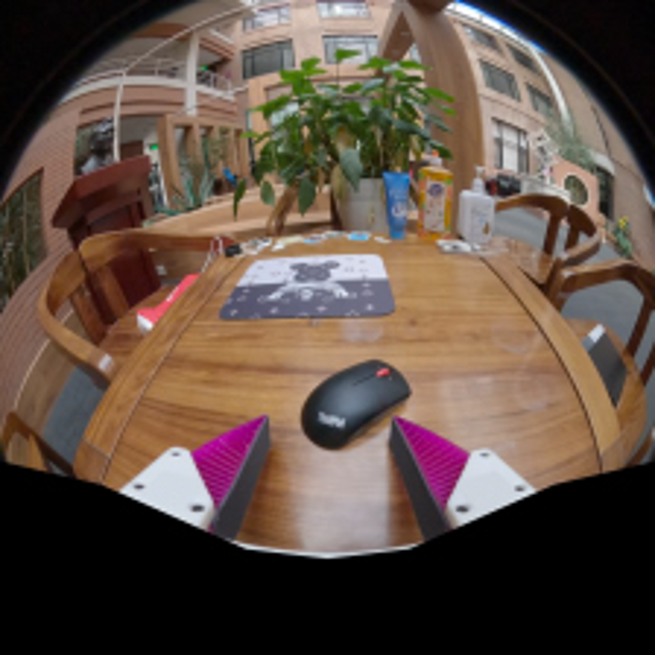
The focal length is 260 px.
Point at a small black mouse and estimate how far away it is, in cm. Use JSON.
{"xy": [343, 404], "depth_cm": 19.3}
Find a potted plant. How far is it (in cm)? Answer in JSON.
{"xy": [340, 135], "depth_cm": 74.9}
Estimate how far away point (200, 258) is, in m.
1.869
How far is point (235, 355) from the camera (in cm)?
28.7
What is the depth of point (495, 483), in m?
0.068
